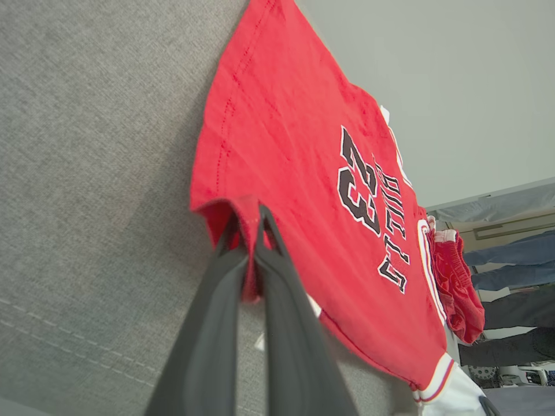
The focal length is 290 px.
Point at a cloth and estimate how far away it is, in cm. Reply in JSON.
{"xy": [458, 295], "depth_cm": 41.2}
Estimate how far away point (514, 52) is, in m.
0.56
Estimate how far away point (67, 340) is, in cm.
11.2
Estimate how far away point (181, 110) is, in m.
0.14
